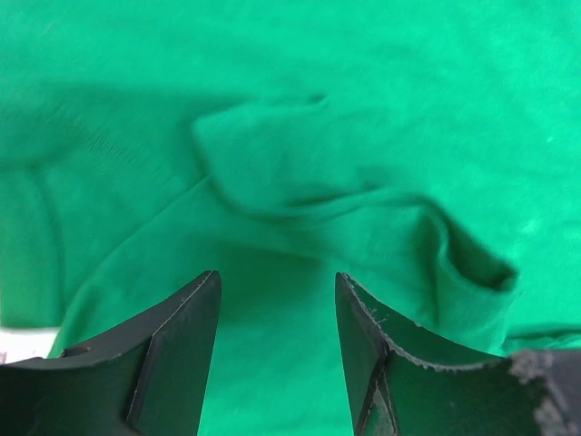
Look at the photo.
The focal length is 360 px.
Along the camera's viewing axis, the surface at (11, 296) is 14.3 cm out.
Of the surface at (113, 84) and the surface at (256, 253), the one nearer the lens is the surface at (113, 84).
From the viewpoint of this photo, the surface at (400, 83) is 15.9 cm away.
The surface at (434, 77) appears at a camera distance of 16.2 cm.
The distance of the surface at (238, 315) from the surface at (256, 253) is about 3.1 cm.
